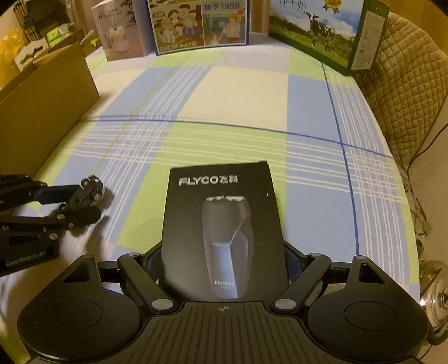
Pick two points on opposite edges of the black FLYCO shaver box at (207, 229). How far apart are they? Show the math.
Physical size ≈ 6.9 cm
Endpoints: (163, 228), (281, 233)
Size in the image = √((281 − 163)² + (233 − 228)²) = 118 px
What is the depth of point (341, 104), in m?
0.28
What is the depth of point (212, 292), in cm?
9.8
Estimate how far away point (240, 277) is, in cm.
10.0
